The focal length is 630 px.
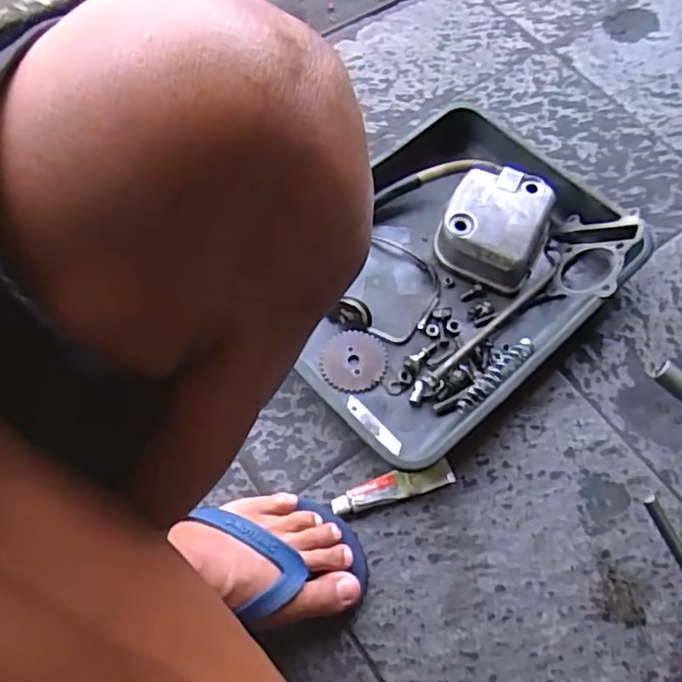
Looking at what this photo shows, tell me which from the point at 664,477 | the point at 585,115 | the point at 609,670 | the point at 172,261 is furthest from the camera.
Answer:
the point at 585,115

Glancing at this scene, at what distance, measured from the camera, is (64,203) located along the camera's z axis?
7.20 inches

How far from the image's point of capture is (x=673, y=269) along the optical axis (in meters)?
0.65

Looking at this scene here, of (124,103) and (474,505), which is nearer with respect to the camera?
(124,103)

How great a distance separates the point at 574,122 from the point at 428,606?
56.6 cm

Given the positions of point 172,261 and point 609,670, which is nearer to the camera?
point 172,261

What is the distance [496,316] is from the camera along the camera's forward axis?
618 millimetres

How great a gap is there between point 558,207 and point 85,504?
1.883 feet

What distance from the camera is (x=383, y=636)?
0.51m

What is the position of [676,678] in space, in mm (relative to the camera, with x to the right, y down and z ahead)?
(261, 263, 490)

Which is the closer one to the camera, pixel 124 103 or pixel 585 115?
pixel 124 103

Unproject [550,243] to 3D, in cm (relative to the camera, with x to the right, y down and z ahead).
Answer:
(22.1, -10.2, 66.2)

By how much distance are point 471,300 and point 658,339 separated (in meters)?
0.19

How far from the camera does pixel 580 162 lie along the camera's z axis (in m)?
0.72

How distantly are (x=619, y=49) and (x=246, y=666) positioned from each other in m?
0.83

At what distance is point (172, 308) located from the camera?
20.7 centimetres

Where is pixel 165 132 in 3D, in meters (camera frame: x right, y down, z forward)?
(-0.048, -0.057, 0.170)

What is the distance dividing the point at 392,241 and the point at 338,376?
6.54 inches

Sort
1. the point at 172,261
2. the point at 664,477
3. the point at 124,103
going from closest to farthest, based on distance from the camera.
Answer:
1. the point at 124,103
2. the point at 172,261
3. the point at 664,477

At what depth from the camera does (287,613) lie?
1.587 ft

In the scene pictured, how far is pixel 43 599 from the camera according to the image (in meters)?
0.22

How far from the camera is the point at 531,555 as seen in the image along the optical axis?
53.3 centimetres

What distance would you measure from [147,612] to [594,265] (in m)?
0.56
